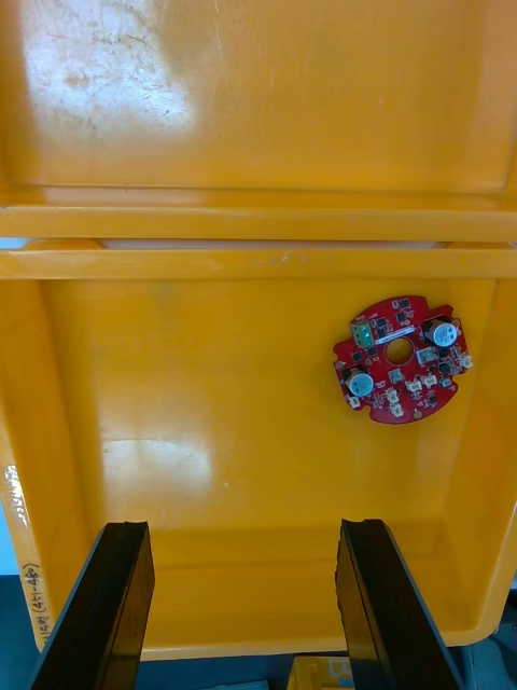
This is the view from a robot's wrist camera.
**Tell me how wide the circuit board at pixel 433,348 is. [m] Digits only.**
0.093

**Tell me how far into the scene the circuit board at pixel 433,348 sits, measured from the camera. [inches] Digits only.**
11.4

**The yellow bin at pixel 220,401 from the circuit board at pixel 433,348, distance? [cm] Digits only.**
15.4

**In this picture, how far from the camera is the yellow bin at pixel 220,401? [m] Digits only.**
0.307

